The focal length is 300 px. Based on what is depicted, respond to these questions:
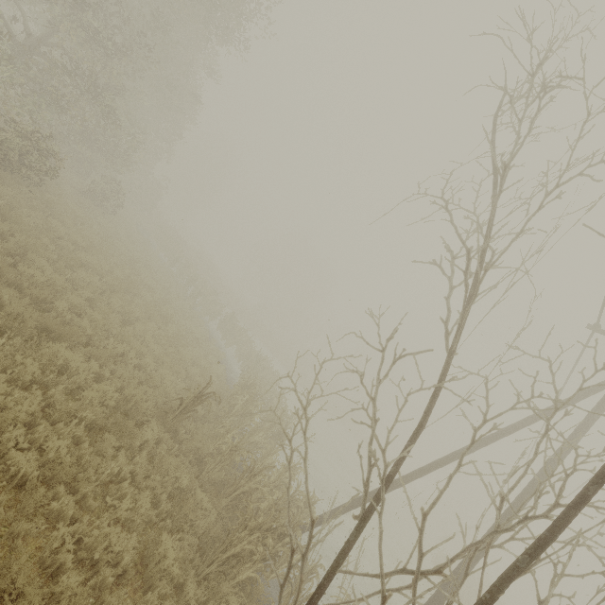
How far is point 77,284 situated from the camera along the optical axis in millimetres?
9961

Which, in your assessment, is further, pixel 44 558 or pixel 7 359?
pixel 7 359

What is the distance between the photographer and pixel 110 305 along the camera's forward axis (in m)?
10.8

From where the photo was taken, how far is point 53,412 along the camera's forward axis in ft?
19.8

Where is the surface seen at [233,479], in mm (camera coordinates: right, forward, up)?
(-1965, 8555, -5013)

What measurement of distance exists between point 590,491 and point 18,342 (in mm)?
9316

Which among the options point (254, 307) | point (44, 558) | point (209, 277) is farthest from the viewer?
point (254, 307)

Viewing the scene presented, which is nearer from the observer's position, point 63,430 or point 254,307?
point 63,430

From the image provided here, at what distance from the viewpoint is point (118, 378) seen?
8492mm

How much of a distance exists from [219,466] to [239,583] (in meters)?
2.58

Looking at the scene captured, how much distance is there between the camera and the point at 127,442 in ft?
22.2

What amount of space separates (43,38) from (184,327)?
15978mm

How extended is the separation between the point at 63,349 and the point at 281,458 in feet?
37.4

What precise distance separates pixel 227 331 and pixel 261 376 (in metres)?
4.85

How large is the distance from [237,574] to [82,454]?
3.83 m

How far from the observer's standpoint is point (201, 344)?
51.8ft

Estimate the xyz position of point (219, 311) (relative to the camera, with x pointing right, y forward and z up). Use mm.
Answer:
(-6246, 22844, -678)

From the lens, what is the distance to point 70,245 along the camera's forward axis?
36.4ft

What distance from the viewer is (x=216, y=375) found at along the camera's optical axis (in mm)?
14562

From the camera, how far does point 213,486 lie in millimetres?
8078

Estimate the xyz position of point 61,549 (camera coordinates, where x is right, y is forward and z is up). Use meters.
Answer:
(-3.44, 4.32, -3.53)

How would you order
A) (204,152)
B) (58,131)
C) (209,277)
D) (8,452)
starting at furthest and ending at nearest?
(204,152), (209,277), (58,131), (8,452)
